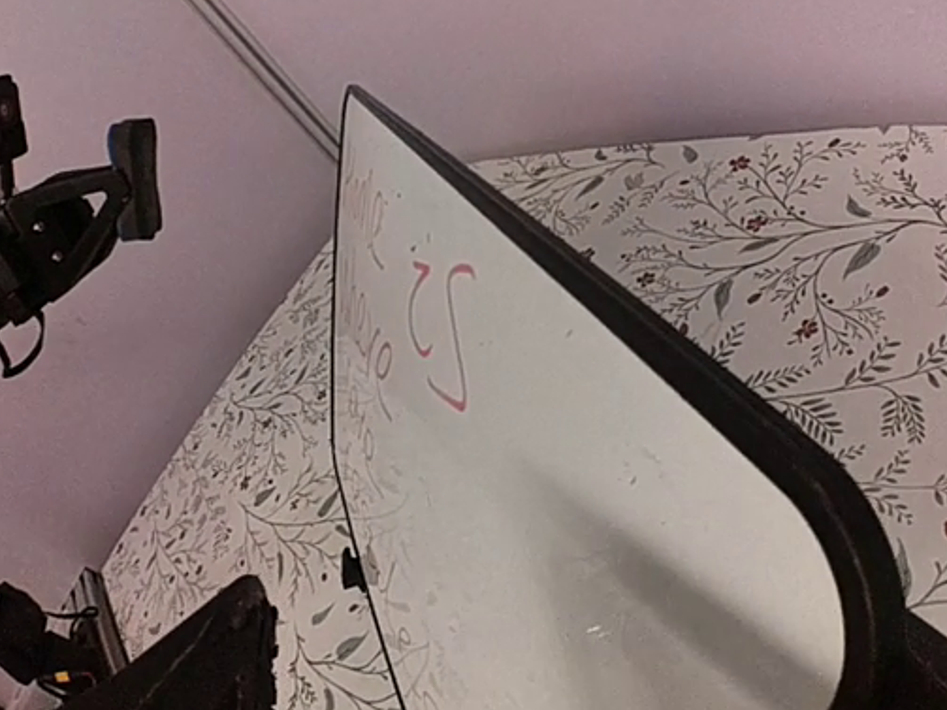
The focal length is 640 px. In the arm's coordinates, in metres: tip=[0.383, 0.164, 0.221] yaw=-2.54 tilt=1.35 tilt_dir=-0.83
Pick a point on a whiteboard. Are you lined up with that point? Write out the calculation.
Whiteboard: at (592, 565)
Where the gripper would land, going straight down: (593, 640)
Error right in the picture: about 0.004 m
Error up in the picture: about 0.012 m
Picture right, in the arm's axes = (cos(yaw), sin(yaw)) = (cos(-2.54), sin(-2.54)) = (-0.824, -0.566)
Picture up, in the arm's axes = (-sin(yaw), cos(yaw)) = (0.566, -0.824)
Move = error right * picture right + error up * picture up = 0.004 * (-0.824, -0.566) + 0.012 * (0.566, -0.824) = (0.003, -0.012) m
Goal = tip + move = (0.383, 0.164) + (0.003, -0.012) = (0.386, 0.152) m
Distance to move = sqrt(0.003^2 + (-0.012)^2) = 0.012 m
Lined up (within 0.02 m)? 0.012 < 0.02, so yes
